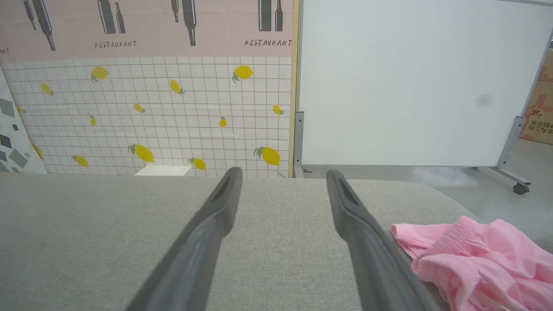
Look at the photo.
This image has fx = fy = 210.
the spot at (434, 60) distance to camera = 90 centimeters.
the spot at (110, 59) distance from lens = 82 centimeters.
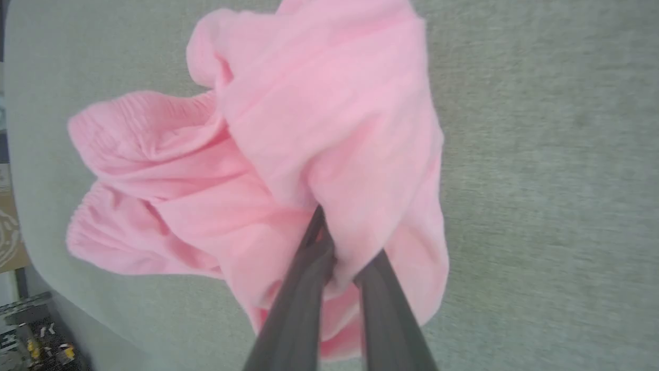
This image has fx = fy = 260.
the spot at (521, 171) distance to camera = 11 centimeters.
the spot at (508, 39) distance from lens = 11 centimeters.
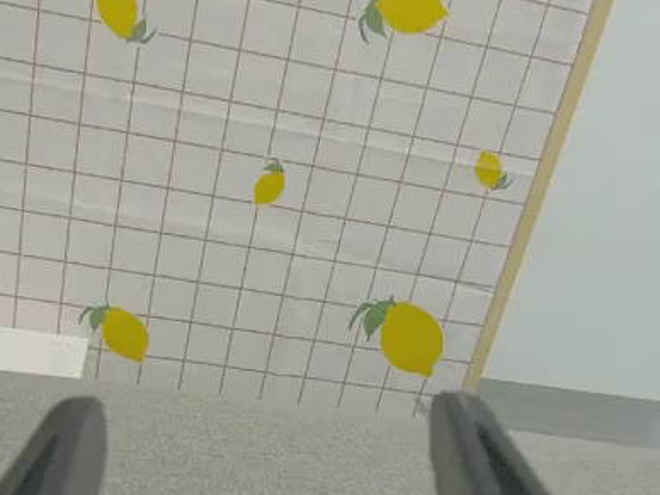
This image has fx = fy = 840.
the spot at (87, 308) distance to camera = 92 centimeters.
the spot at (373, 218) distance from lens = 94 centimeters.
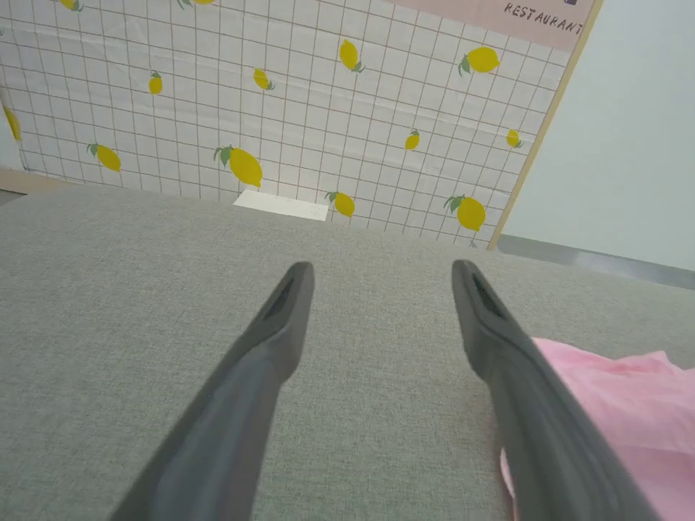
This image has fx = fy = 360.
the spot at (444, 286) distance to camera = 34 centimeters.
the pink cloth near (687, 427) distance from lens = 20 centimeters.
